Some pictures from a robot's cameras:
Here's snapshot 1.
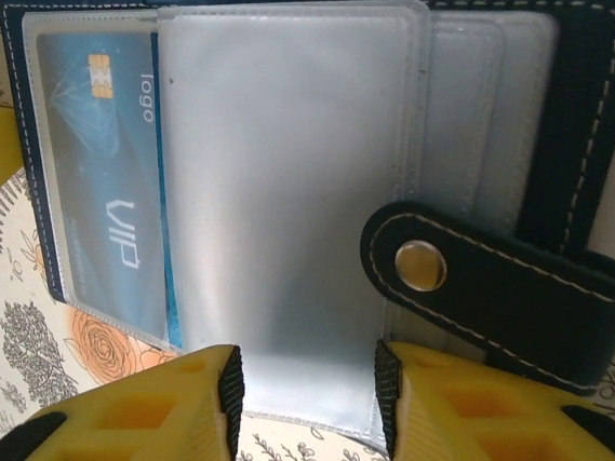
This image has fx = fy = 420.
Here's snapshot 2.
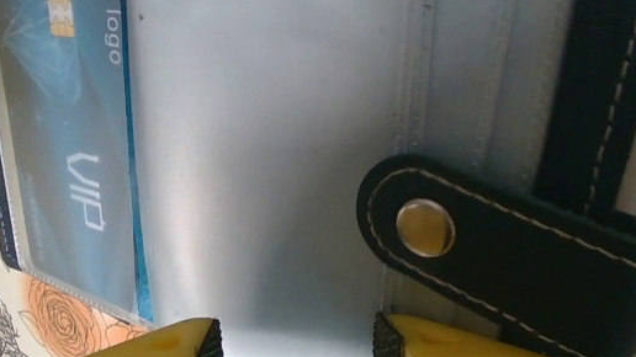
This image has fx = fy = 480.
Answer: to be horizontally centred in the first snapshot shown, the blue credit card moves right.
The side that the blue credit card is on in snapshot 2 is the left.
